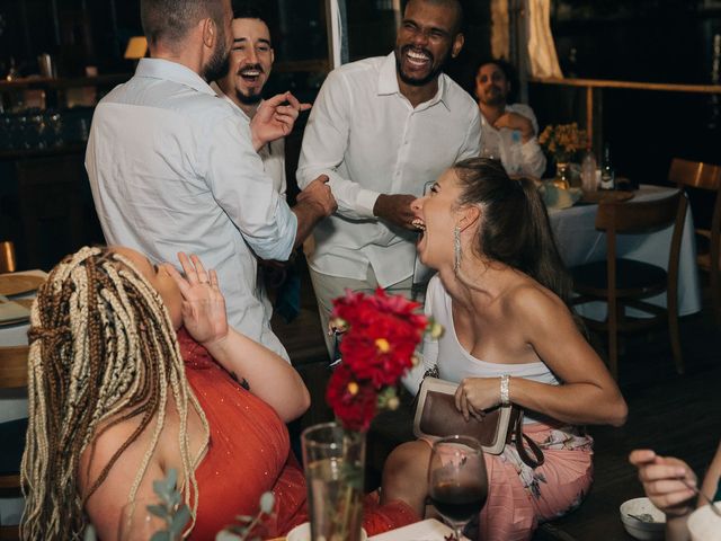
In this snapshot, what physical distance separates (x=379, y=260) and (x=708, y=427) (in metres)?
1.49

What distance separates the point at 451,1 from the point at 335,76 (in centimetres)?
47

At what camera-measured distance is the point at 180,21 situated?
237cm

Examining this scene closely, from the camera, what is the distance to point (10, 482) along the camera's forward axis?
2.58m

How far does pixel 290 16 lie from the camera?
21.6 feet

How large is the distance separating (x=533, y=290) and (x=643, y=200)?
9.08ft

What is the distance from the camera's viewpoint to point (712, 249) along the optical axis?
15.7 ft

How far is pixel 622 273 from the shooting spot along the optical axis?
4488 mm

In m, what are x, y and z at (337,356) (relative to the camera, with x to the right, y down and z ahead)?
(-0.06, 0.23, 2.62)

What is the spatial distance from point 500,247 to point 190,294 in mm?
830

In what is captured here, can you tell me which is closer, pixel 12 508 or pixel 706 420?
pixel 12 508

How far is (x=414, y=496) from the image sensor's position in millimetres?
2162

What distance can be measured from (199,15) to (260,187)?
0.45 m

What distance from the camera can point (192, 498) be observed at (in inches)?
67.0

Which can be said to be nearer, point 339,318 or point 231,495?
point 339,318

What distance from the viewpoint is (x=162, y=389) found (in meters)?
1.61

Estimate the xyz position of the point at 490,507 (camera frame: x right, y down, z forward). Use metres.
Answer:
(0.29, 0.52, 2.13)

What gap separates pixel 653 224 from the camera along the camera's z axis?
4.17 metres

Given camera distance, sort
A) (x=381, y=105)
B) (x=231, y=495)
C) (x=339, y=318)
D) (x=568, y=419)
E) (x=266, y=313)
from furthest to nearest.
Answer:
(x=381, y=105) > (x=266, y=313) > (x=568, y=419) > (x=231, y=495) > (x=339, y=318)

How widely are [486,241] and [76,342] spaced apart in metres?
1.08

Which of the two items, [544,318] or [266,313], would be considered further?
[266,313]

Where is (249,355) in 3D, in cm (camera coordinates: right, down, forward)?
(-22, 17, 191)

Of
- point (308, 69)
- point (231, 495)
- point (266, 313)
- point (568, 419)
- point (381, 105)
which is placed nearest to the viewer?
point (231, 495)
